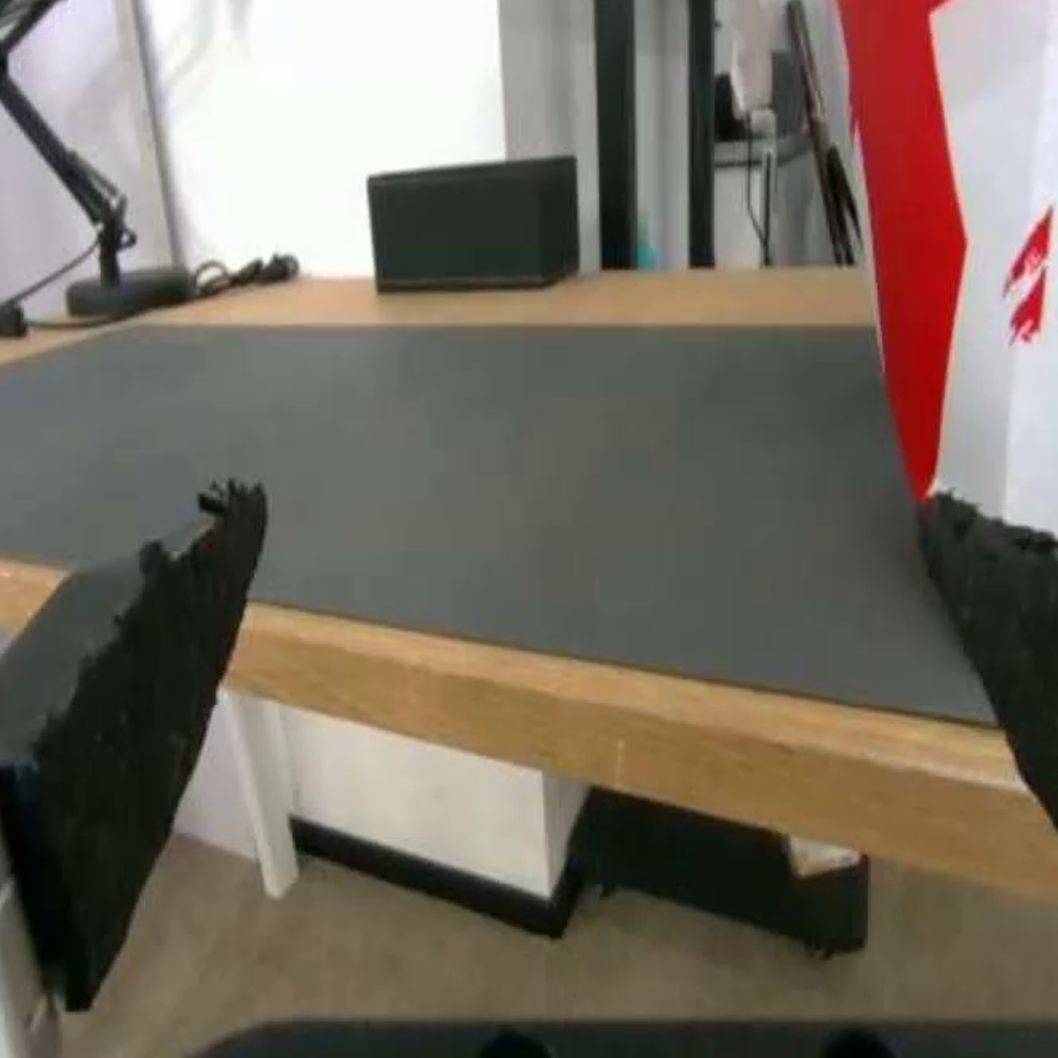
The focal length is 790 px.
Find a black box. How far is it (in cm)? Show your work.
Position in the image: (461, 227)
Edge pixels: (373, 236), (577, 218)
Apparent span = √((577 − 373)² + (236 − 218)²) = 205 px
Physical span ≈ 22.4 cm
Depth = focal length × physical span ÷ apparent span = 790 × 22.4 ÷ 205 = 86.3 cm
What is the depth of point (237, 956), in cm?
124.4
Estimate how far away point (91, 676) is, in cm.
7.9
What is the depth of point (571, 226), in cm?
87.1
